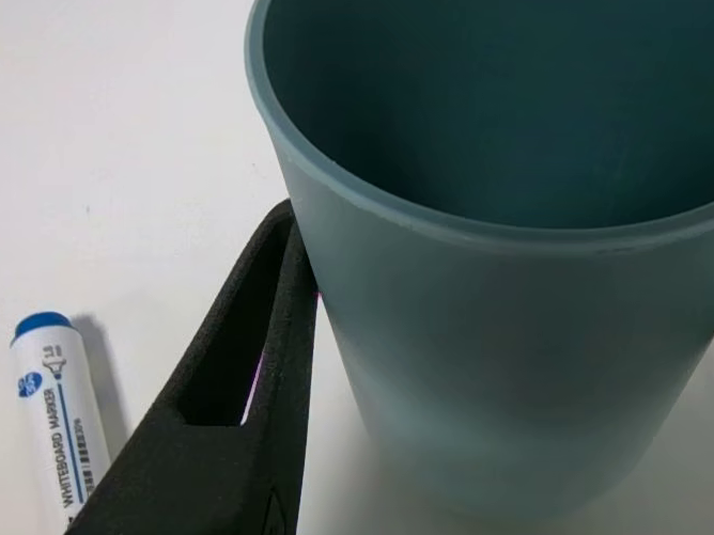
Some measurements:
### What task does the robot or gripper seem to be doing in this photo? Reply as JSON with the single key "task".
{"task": "grasping or approaching a cup"}

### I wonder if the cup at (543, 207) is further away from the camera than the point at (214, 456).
Yep.

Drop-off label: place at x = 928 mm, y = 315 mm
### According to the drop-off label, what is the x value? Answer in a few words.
928 mm

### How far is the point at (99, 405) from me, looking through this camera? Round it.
Approx. 0.19 meters.

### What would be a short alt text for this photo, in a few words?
Gripper beside a cup and a marker

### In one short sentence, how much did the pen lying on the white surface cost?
The photo can't show what it cost.

